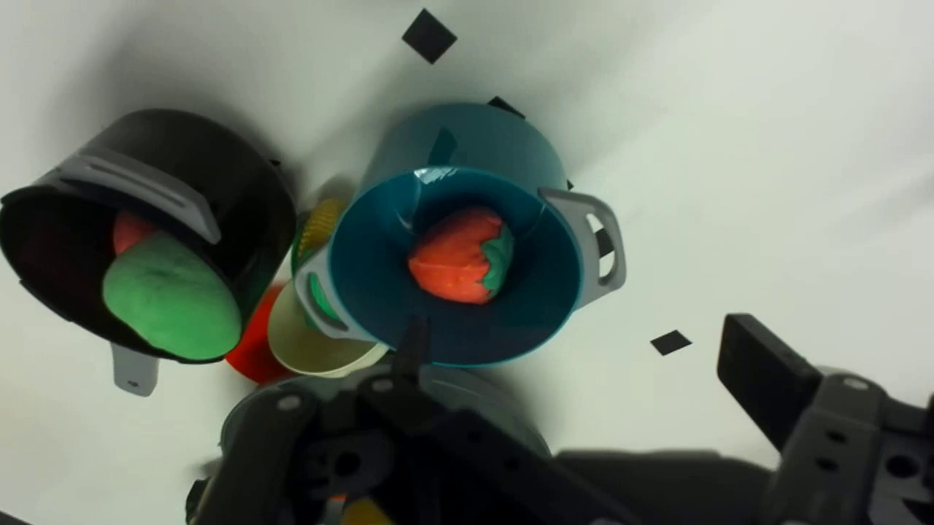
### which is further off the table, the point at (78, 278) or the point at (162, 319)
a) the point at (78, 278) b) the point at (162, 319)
b

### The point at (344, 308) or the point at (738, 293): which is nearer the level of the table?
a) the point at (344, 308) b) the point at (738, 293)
b

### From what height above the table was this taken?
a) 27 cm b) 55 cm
a

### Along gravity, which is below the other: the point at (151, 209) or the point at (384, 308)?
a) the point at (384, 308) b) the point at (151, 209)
a

